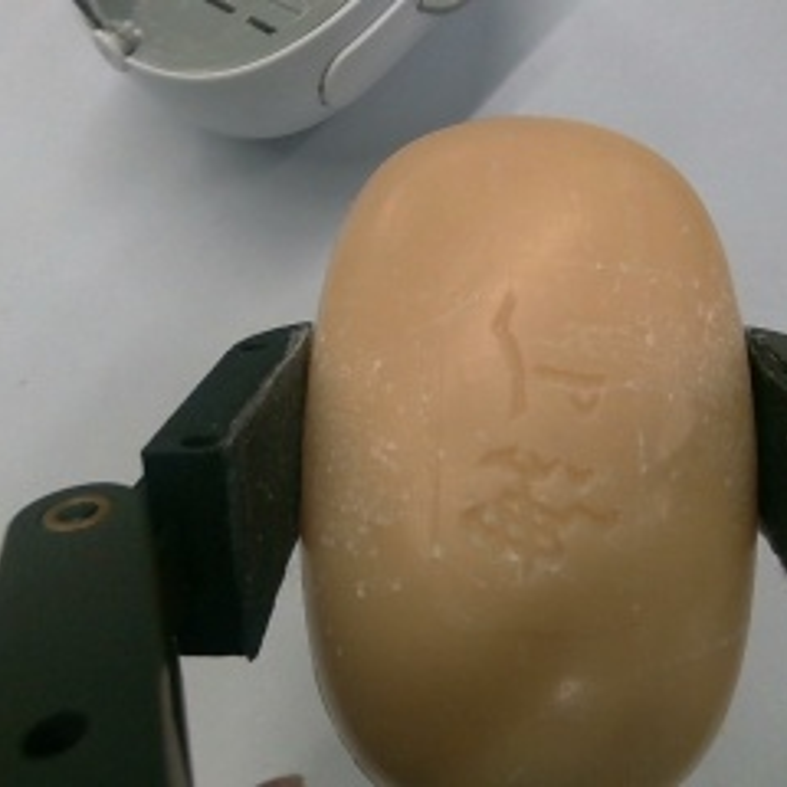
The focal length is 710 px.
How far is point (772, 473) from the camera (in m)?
0.09
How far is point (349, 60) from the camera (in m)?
0.17
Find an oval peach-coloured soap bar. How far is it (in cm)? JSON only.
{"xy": [529, 500], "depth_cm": 7.8}
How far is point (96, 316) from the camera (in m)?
0.20
